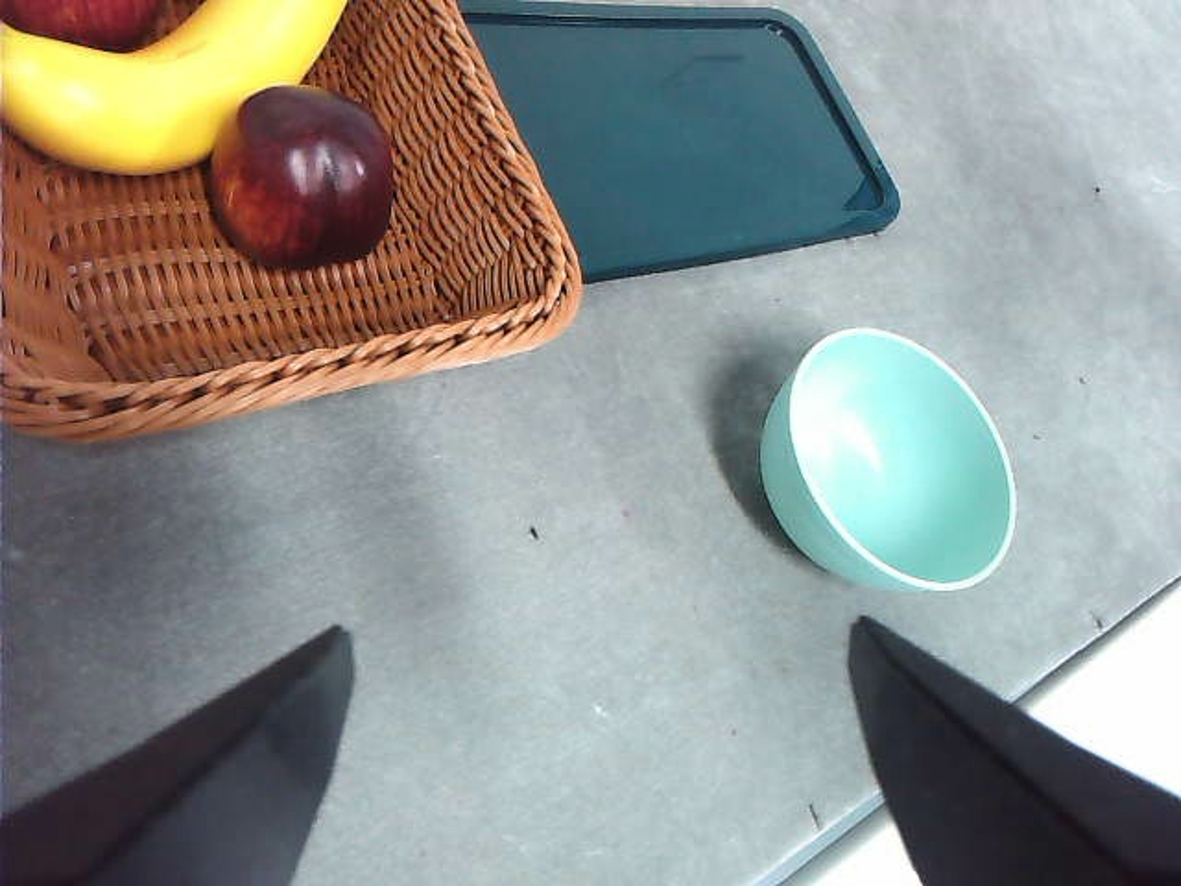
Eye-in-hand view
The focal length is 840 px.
**Question:** Out of the basket and the plum, which is closer in?
**Answer:** The plum.

**Question:** I'd like to know the distance between the basket at (501, 277) and the plum at (299, 176). Give it in mm.
**Answer:** 81 mm.

**Question:** how wide the plum is? Give it in mm.
**Answer:** 61 mm.

